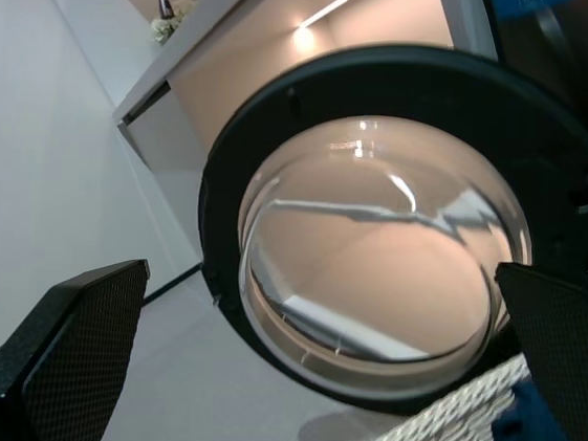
[INFO] distance camera to the point at (430, 357) (inches): 16.0
[INFO] the point at (430, 357)–the point at (286, 90) distance (inches): 11.4
[INFO] the point at (399, 174) to the point at (543, 426) straight line (inches): 7.9
[INFO] the point at (399, 174) vs the point at (41, 71) nearer: point at (399, 174)
[INFO] the point at (286, 90) depth (inches): 14.4
